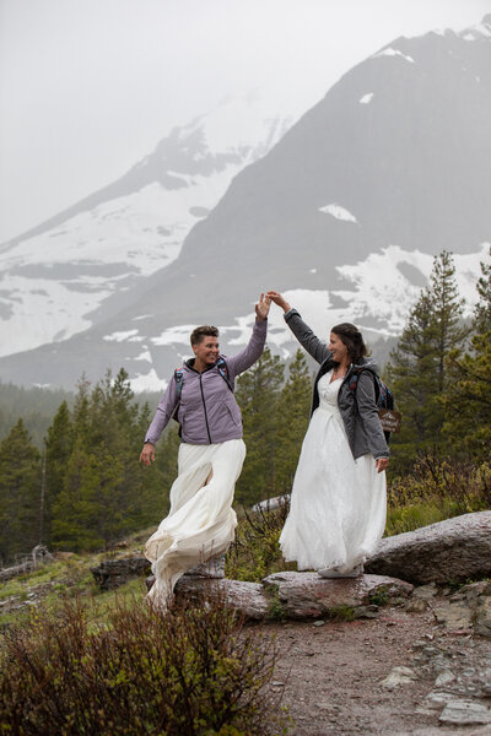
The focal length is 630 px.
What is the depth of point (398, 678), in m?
4.047
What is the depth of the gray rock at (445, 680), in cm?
395.3
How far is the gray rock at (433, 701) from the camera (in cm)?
365.0
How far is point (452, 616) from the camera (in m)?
5.088
